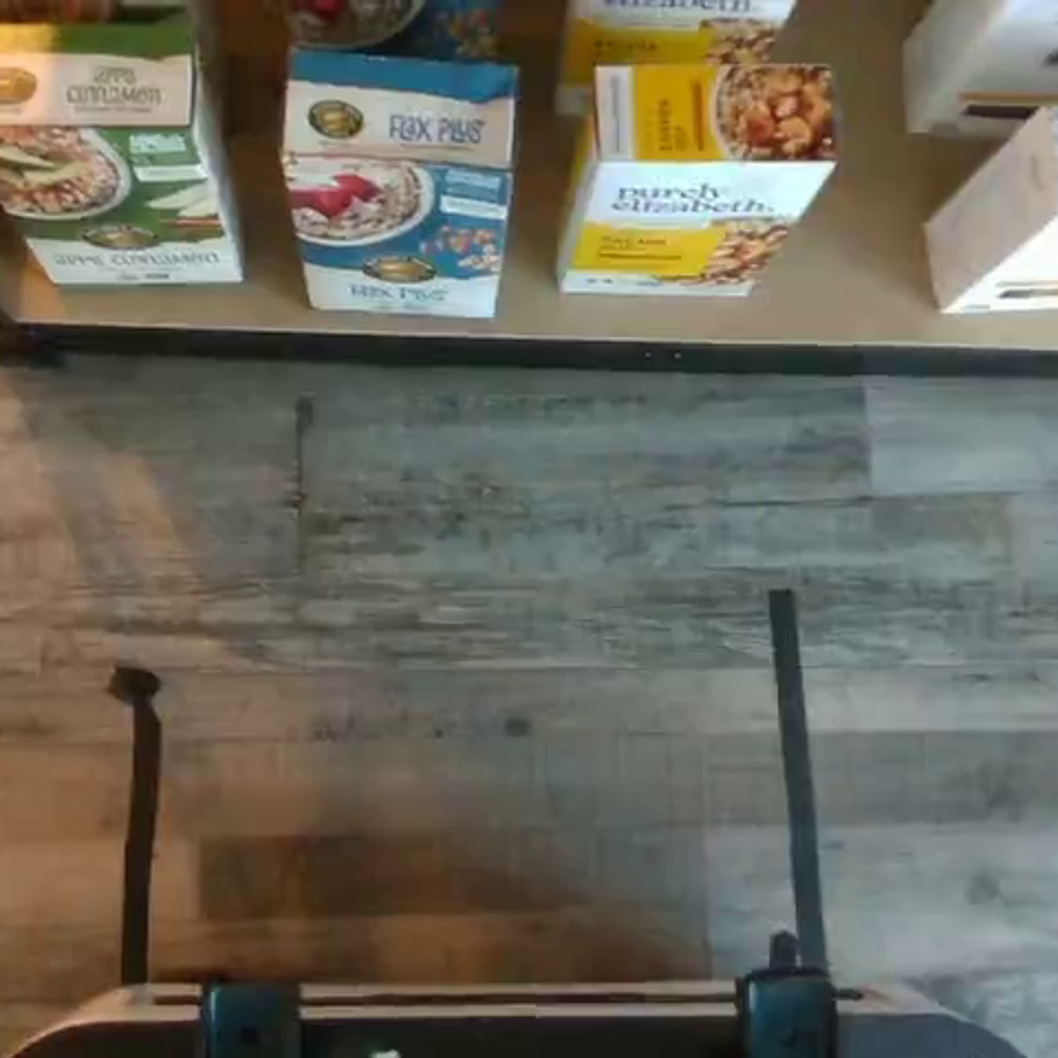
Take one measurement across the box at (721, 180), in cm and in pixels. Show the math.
True span ≈ 14.0 cm
Opposite edges: (574, 180), (825, 180)
Span in the image = 825 - 574 = 251 px
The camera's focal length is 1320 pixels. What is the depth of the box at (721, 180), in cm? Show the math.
Distance = focal length × true span / span in the image = 1320 × 14.0 / 251 = 73.6 cm
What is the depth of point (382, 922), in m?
0.91
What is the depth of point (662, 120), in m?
0.72
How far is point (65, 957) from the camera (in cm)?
90.1
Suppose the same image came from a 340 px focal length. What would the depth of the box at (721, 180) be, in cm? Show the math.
Distance = focal length × true span / span in the image = 340 × 14.0 / 251 = 19.0 cm
